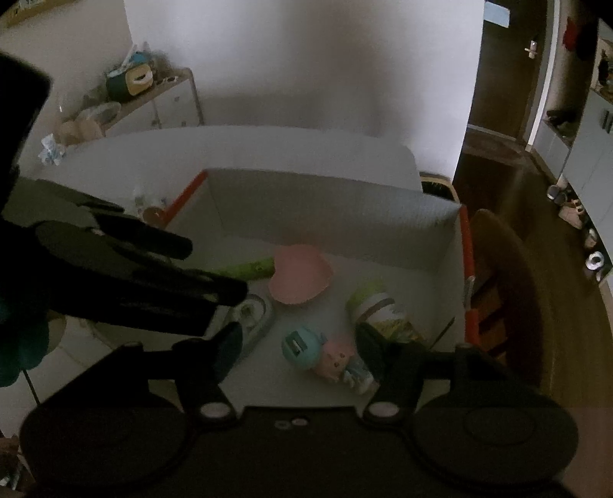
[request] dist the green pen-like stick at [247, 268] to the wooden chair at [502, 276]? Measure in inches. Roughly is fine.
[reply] 13 inches or so.
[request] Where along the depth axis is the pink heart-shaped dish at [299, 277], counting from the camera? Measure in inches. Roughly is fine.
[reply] Its depth is about 12 inches.
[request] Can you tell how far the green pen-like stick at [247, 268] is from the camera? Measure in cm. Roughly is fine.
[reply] Maybe 32 centimetres.
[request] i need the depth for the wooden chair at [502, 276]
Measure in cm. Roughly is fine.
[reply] Roughly 31 centimetres from the viewpoint.
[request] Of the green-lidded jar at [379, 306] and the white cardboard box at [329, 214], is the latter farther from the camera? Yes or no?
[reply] Yes.
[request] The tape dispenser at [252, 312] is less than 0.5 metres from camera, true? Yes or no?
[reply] Yes.
